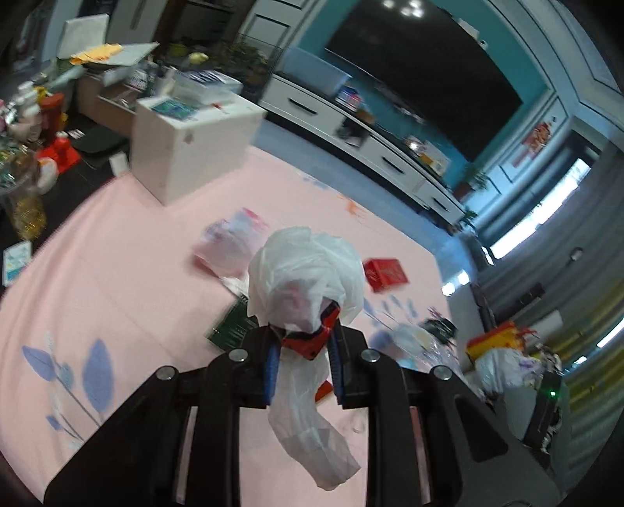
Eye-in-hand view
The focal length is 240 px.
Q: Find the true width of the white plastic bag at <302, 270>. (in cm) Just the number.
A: 5.7
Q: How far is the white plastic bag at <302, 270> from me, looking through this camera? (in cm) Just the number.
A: 10.1
